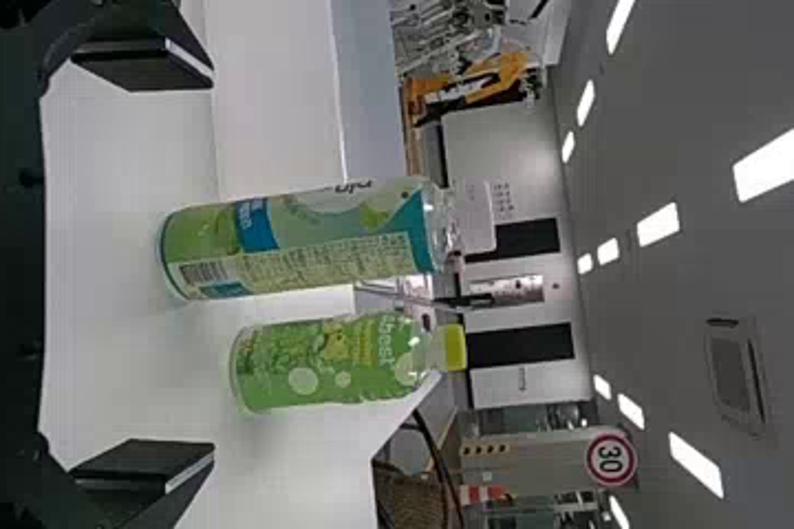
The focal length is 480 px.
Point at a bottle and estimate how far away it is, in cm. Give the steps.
Position in the image: (351, 358)
Opposite edges: (230, 373), (464, 347)
Size in pixels = √((464 − 230)² + (373 − 347)²) = 235 px
Real size ≈ 15.1 cm
Depth = focal length × real size ÷ size in pixels = 480 × 15.1 ÷ 235 = 30.8 cm
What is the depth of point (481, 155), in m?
6.492
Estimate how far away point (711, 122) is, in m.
2.919
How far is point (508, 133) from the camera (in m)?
6.627
